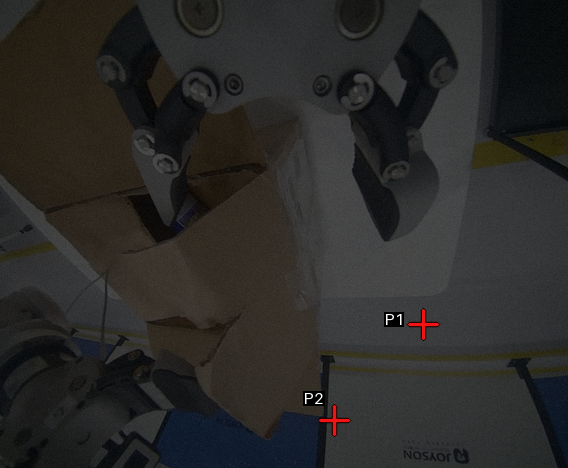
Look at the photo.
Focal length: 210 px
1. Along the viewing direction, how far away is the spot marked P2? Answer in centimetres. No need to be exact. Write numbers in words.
One hundred fifty-seven centimetres
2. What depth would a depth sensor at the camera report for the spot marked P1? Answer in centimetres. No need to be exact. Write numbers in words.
One hundred forty-one centimetres
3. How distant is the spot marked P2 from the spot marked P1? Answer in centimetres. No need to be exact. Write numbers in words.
One hundred one centimetres
